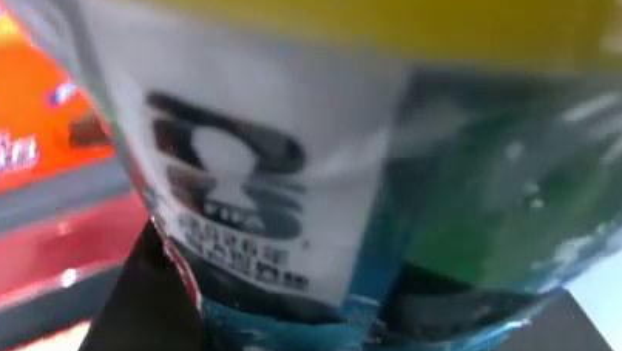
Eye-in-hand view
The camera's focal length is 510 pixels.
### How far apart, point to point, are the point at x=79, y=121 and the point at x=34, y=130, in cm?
2.2 cm

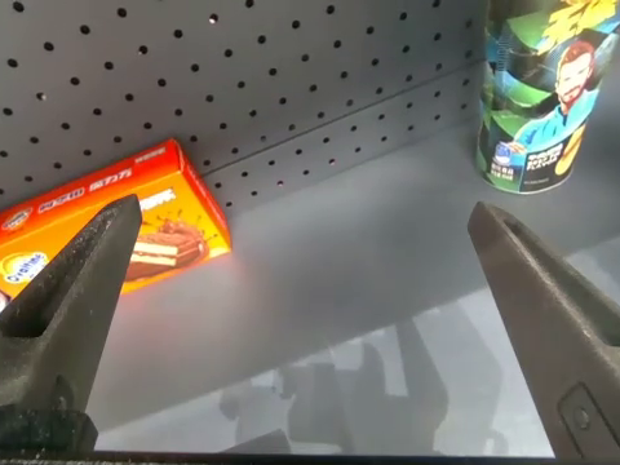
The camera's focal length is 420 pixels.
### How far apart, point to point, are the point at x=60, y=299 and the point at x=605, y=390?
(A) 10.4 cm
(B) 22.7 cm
(A) 10.4 cm

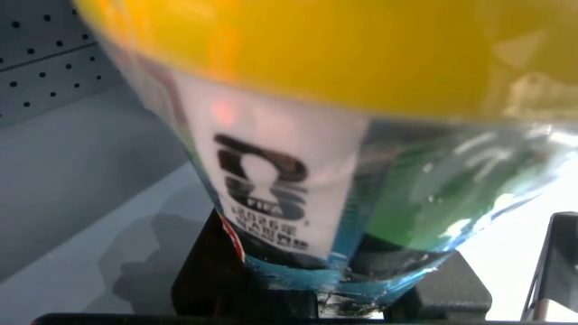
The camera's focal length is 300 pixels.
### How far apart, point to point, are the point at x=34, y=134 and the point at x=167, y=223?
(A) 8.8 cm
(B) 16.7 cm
(B) 16.7 cm

